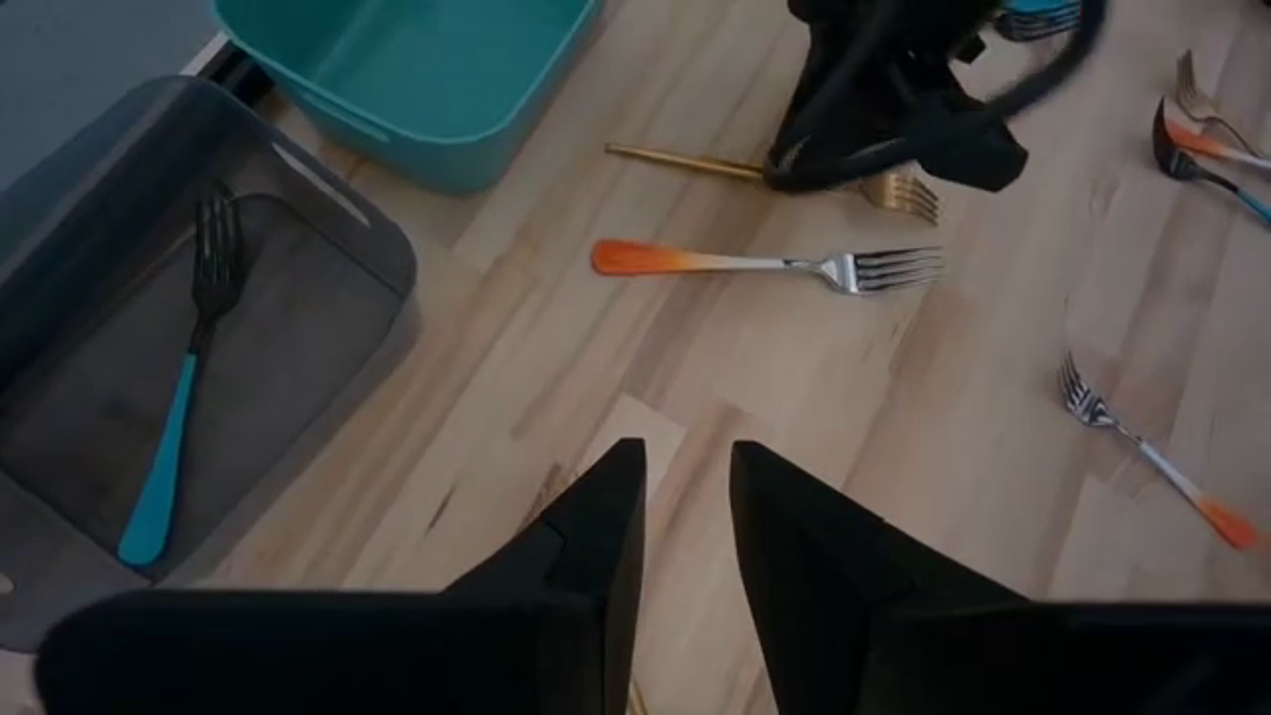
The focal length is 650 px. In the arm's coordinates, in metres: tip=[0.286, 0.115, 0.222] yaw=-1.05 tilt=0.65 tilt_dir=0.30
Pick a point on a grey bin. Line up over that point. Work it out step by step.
Grey bin: at (120, 378)
Spot straight below the gripper: (589, 524)
Error right in the image ~ -0.226 m
Error up in the image ~ 0.066 m
Image right, in the arm's axes = (cos(yaw), sin(yaw)) = (cos(-1.05), sin(-1.05)) = (0.498, -0.867)
Image up, in the arm's axes = (-sin(yaw), cos(yaw)) = (0.867, 0.498)
Move = error right * image right + error up * image up = -0.226 * (0.498, -0.867) + 0.066 * (0.867, 0.498) = (-0.055, 0.229) m
New position = tip + move = (0.286, 0.115) + (-0.055, 0.229) = (0.231, 0.344) m
Distance to move = sqrt((-0.055)**2 + 0.229**2) = 0.236 m
Lined up before the move (within 0.02 m)? 0.236 >= 0.02, so no
